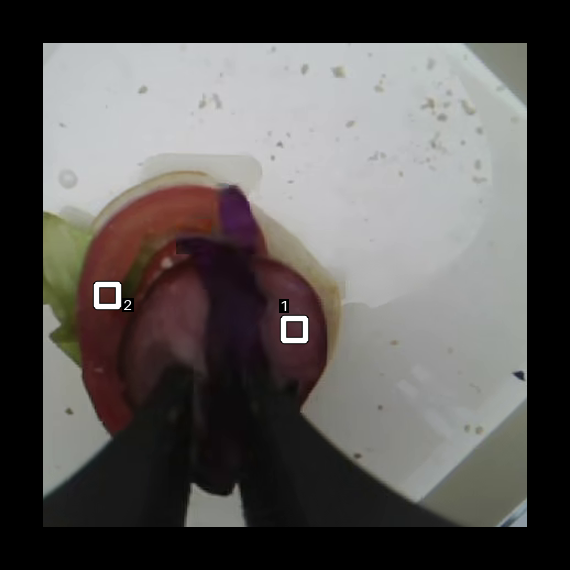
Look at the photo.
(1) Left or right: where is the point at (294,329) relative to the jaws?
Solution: Right.
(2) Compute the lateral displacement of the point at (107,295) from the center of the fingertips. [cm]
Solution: Left: 3.1cm.
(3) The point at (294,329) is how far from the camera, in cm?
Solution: 15.1cm.
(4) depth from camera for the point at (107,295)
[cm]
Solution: 15.6cm.
